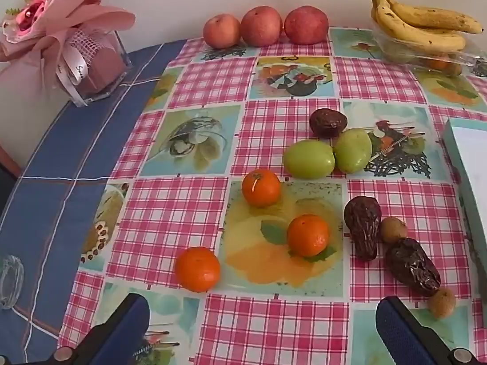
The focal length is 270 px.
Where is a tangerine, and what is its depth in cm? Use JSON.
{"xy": [197, 268], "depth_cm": 21.7}
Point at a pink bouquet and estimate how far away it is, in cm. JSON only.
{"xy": [61, 36], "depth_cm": 23.9}
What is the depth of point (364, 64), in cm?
35.9
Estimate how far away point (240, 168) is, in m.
0.30
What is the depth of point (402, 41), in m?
0.30
